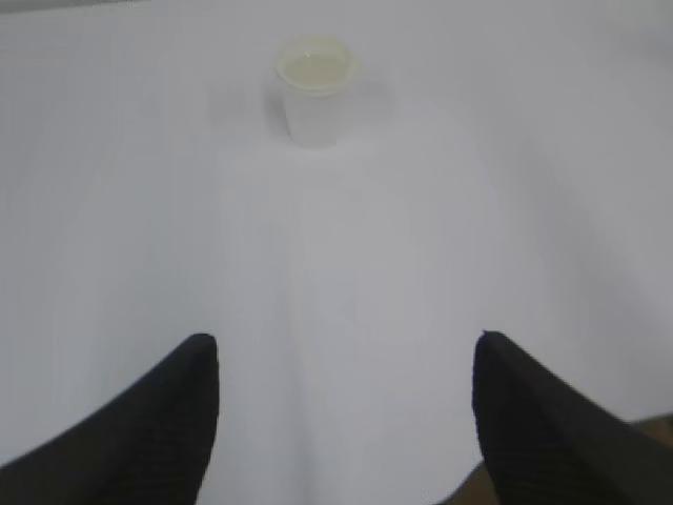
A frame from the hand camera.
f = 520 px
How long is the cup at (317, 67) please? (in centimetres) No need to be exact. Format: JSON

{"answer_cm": 10}

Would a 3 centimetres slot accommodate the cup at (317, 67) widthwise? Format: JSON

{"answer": false}

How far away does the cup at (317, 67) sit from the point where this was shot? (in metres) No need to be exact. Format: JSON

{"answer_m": 0.46}

